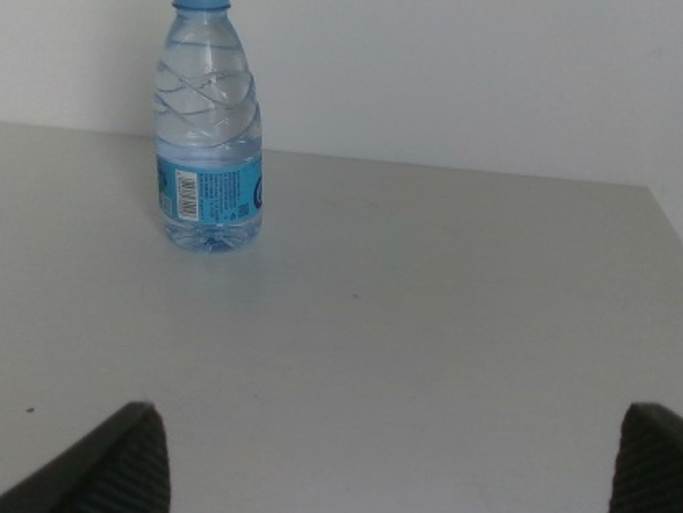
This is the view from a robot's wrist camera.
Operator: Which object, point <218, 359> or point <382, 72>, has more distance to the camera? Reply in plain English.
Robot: In terms of distance to the camera, between point <218, 359> and point <382, 72> the larger belongs to point <382, 72>.
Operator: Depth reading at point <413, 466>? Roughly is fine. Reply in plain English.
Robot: The camera is separated from point <413, 466> by 0.33 meters.
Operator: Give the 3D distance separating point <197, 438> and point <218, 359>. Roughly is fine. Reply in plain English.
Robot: A straight line from point <197, 438> to point <218, 359> would be 0.06 meters long.
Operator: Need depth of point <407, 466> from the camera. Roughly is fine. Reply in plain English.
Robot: The camera depth at point <407, 466> is 0.33 meters.
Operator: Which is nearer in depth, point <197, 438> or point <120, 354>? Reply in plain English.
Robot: Of point <197, 438> and point <120, 354>, the one in front from the camera's view is point <197, 438>.
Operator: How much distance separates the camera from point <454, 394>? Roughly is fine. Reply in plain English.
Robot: Seen from the camera, point <454, 394> lies at a depth of 0.38 meters.
